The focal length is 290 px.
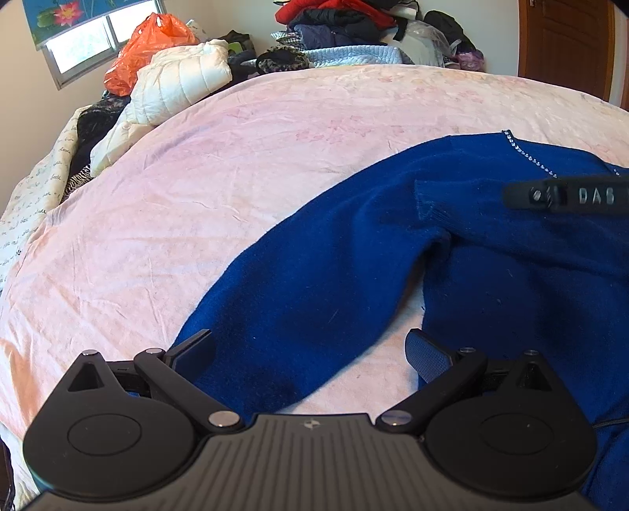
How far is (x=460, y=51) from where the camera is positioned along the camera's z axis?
4.634 feet

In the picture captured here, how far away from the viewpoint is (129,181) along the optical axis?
0.405m

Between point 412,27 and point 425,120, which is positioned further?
point 412,27

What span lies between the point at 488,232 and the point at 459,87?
42.5cm

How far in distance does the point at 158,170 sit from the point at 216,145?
9.9 centimetres

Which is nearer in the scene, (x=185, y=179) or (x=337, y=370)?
(x=337, y=370)

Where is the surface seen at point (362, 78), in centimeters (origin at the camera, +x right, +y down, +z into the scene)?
(10.6, -37.6, 51.9)

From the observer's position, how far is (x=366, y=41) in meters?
1.320

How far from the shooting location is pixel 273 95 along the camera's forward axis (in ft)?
1.692

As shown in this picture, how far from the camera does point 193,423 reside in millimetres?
58

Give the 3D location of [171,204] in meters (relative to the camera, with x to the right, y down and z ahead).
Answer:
(-0.165, -0.066, 0.319)

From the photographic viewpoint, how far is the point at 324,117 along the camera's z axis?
1.292 ft

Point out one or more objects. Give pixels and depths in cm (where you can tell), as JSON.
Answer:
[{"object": "window", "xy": [91, 39]}, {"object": "rhinestone-trimmed V-neck", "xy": [527, 155], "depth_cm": 26.0}, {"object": "orange plastic bag", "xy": [149, 47], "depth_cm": 69.5}, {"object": "cuff", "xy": [430, 204], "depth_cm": 21.7}, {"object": "royal-blue sweater", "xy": [491, 251], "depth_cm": 19.1}, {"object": "pink bedspread", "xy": [235, 157], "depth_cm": 36.1}]

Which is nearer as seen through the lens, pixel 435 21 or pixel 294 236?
pixel 294 236

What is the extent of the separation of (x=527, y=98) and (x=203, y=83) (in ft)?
2.388

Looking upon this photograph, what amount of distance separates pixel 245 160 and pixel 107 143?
0.513m

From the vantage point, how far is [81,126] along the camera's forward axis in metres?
0.655

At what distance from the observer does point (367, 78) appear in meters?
0.513
